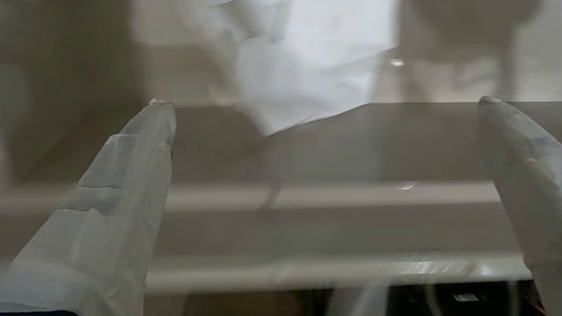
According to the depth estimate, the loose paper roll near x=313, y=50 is 0.394 m from the camera.
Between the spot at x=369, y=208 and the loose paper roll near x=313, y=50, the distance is 0.162 m.
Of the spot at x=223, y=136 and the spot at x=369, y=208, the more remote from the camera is the spot at x=223, y=136.
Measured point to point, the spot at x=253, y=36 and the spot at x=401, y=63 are 0.140 m apart.
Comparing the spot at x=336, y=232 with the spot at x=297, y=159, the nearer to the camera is the spot at x=336, y=232.
